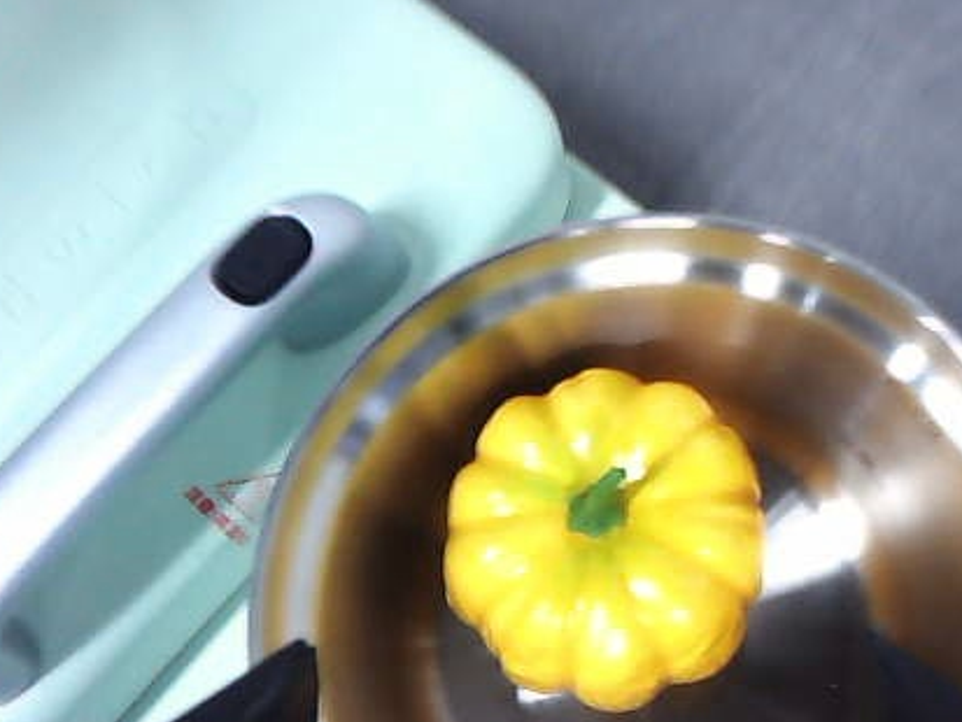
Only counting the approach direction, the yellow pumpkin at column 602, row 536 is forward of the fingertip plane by 0.105 m.
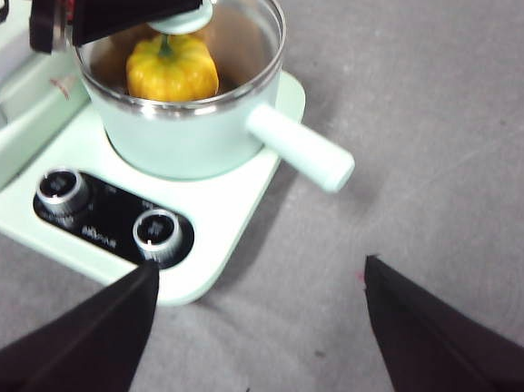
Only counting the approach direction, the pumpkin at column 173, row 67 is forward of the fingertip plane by 0.249 m.
